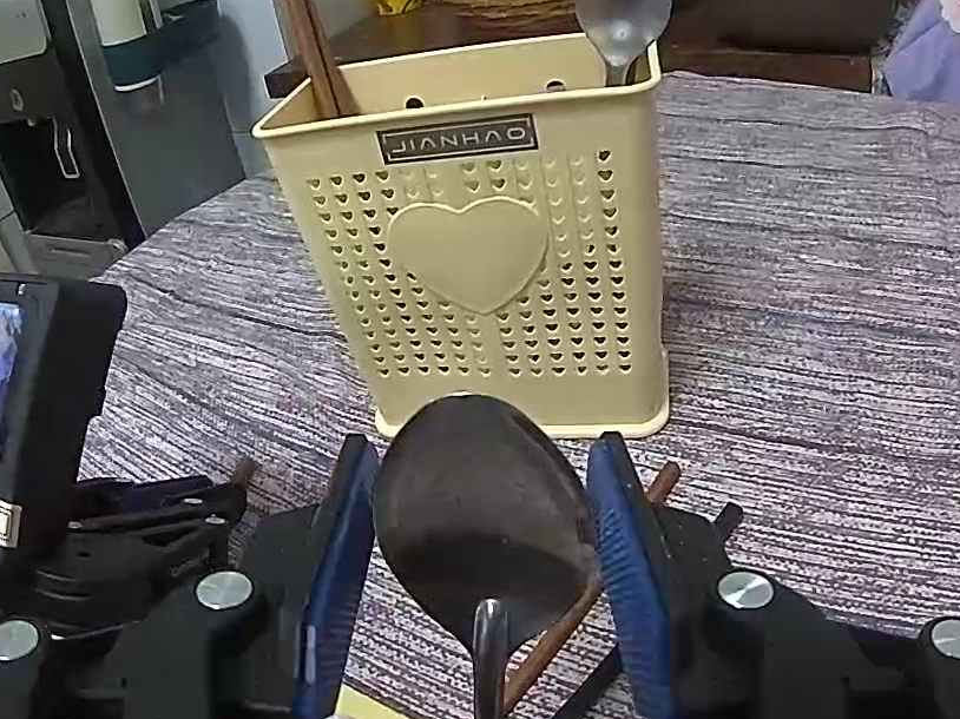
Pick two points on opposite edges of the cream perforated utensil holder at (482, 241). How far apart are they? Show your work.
Real span ≈ 13.1 cm
Opposite edges: (305, 243), (660, 233)
Span in the image = √((660 - 305)² + (243 - 233)²) = 355 px
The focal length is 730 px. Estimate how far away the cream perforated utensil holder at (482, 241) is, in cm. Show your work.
Distance from the camera = focal length × real span / span in the image = 730 × 13.1 / 355 = 26.9 cm
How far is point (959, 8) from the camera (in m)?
0.585
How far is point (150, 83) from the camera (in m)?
0.905
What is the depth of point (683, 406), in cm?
30.7
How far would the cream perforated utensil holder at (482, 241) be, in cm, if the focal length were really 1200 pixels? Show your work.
Distance from the camera = focal length × real span / span in the image = 1200 × 13.1 / 355 = 44.3 cm
